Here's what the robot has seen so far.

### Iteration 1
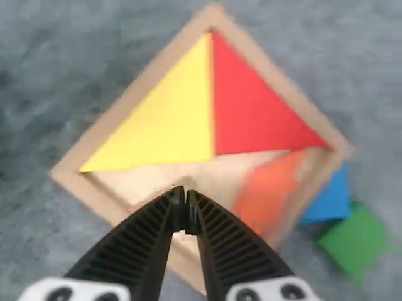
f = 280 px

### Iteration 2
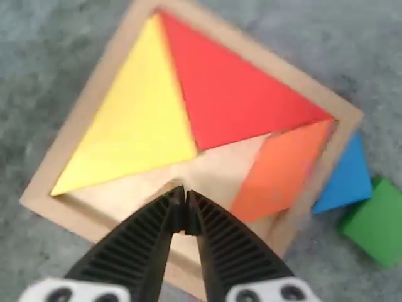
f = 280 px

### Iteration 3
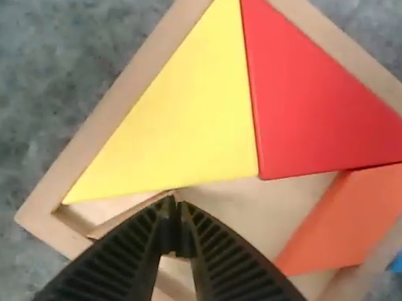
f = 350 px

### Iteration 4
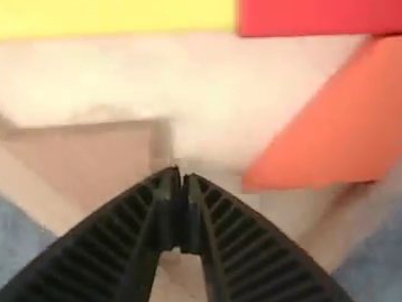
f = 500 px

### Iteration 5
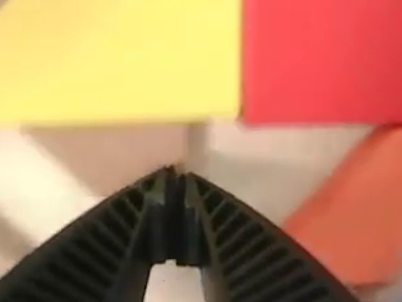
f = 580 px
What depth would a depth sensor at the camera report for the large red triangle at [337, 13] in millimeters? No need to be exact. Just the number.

117

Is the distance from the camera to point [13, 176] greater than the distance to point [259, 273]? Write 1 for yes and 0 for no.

1

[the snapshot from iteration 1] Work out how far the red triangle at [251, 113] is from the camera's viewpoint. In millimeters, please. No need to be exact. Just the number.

155

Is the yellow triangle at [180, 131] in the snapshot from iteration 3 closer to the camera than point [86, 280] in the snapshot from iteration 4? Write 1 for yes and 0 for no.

0

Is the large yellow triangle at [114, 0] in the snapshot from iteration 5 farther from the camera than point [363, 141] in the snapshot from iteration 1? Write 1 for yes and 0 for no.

0

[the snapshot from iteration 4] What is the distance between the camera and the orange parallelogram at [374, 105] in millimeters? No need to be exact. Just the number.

118

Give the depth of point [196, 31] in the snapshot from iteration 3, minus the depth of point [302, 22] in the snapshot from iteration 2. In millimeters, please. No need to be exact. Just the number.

-27

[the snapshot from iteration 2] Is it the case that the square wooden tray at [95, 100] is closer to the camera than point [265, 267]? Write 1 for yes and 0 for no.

0

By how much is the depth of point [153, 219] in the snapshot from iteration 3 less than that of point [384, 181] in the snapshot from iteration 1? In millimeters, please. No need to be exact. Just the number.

73

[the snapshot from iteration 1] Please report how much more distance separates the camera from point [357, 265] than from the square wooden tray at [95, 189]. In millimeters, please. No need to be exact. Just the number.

26

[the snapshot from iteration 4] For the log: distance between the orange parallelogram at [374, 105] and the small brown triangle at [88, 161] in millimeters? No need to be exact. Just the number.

68

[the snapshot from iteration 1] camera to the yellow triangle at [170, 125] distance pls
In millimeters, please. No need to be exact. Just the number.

148

